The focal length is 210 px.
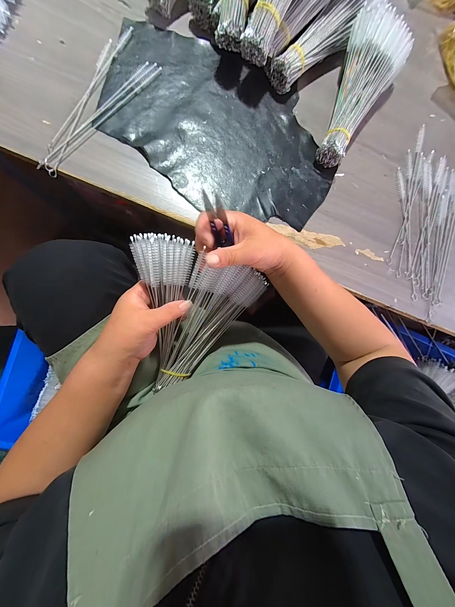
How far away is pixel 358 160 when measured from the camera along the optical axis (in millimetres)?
371

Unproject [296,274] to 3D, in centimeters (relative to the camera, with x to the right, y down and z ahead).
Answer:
(8.9, -3.8, 27.7)

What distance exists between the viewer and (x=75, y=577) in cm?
13.1

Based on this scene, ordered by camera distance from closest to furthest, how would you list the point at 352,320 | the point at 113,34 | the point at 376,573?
the point at 376,573, the point at 352,320, the point at 113,34

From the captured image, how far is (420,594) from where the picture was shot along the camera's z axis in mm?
117

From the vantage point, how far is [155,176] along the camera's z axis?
323mm

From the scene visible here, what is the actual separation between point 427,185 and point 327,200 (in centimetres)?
18.7

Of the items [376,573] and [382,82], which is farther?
[382,82]

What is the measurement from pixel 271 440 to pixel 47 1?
66.1 centimetres

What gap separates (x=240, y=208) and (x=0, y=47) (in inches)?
16.24

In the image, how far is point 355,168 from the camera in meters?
0.368

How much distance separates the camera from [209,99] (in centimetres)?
34.1

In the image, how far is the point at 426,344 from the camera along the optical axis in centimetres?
54.4

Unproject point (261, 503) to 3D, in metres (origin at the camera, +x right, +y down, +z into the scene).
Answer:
(0.024, 0.146, 0.158)

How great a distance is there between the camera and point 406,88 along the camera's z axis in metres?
0.400

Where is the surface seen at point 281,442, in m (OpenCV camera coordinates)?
(0.040, 0.105, 0.163)

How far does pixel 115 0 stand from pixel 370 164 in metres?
0.494

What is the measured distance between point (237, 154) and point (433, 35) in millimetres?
471

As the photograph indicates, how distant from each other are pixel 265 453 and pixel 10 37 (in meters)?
0.629

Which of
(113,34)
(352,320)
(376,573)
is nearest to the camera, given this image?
(376,573)

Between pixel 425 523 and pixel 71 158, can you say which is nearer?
pixel 425 523

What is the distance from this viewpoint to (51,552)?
0.146 m

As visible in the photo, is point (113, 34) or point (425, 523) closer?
point (425, 523)
